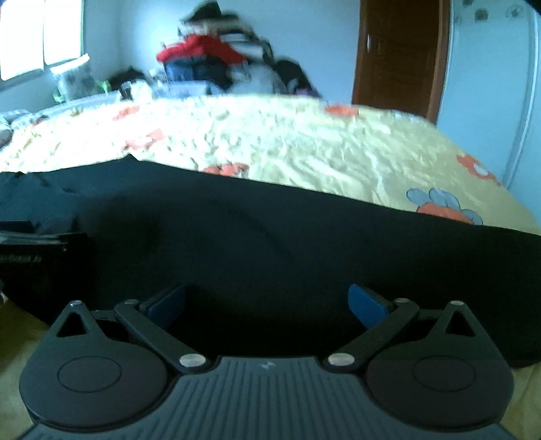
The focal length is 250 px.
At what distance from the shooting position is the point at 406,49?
161.9 centimetres

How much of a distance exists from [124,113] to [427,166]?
2.359 ft

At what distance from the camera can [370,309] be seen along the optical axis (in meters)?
0.107

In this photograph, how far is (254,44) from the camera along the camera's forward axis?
1.697m

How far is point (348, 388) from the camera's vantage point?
0.044 metres

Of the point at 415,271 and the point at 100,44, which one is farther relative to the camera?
the point at 100,44

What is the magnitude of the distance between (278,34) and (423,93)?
4.820 ft

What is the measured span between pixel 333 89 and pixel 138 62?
218.5 cm

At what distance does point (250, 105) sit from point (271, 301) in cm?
51.6

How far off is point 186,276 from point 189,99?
2.209ft

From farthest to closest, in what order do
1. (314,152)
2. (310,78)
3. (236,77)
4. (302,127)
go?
1. (310,78)
2. (236,77)
3. (302,127)
4. (314,152)

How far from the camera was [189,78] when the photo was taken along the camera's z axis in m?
1.518

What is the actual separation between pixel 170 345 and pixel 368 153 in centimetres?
33.7

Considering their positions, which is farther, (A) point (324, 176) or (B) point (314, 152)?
(B) point (314, 152)

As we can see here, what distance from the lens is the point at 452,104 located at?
2.991 ft

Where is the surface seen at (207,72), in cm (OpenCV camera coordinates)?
(-46.2, -112.7, 155.5)

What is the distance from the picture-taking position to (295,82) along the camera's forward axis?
1911 mm

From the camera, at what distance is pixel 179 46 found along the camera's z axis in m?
1.482

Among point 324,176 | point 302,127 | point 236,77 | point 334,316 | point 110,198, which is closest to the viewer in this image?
point 334,316

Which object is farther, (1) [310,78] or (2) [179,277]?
(1) [310,78]

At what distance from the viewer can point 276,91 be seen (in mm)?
1783

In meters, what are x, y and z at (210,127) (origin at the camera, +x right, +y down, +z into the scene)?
(-0.104, -0.174, 0.409)

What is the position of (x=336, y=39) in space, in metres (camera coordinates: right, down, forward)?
(0.607, -1.703, 1.774)
